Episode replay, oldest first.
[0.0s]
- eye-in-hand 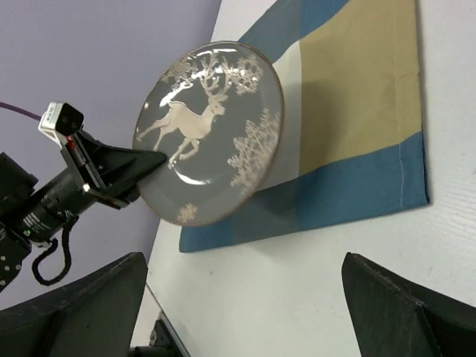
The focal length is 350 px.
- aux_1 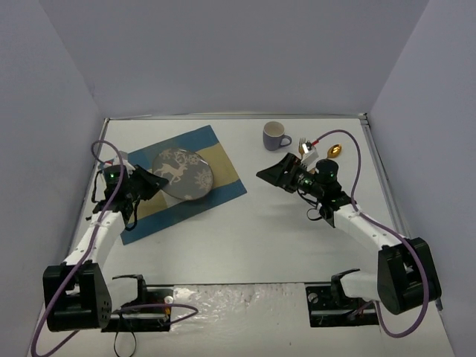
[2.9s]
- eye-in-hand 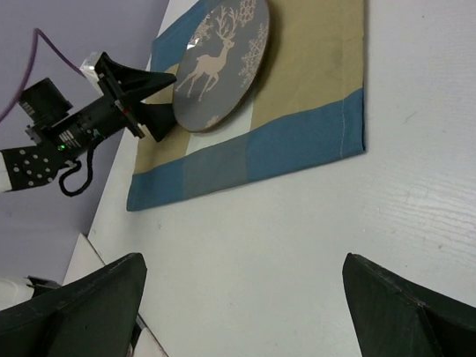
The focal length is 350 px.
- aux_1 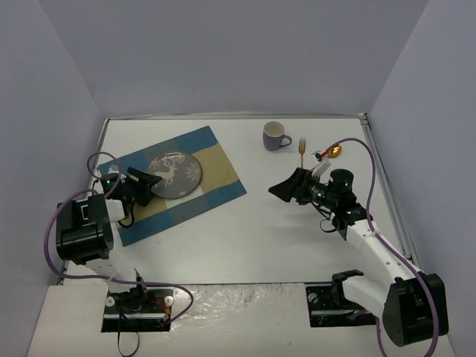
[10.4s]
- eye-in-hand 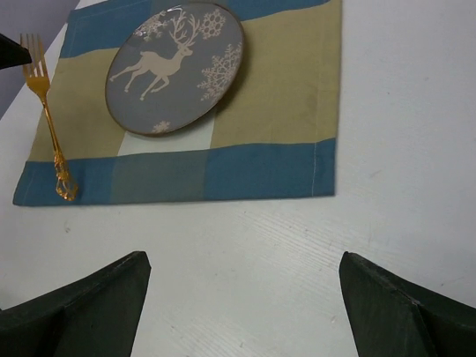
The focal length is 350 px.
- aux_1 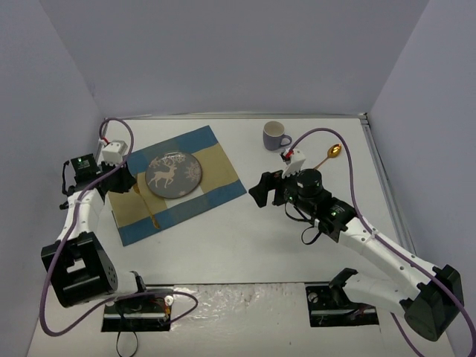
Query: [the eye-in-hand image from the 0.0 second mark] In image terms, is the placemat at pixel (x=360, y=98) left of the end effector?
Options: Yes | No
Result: No
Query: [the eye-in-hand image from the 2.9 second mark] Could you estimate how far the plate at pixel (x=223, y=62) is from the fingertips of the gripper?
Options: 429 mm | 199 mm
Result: 429 mm
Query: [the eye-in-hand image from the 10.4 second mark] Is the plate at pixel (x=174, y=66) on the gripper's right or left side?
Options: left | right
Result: left
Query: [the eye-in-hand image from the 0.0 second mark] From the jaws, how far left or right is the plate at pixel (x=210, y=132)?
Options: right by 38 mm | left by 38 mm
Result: left by 38 mm
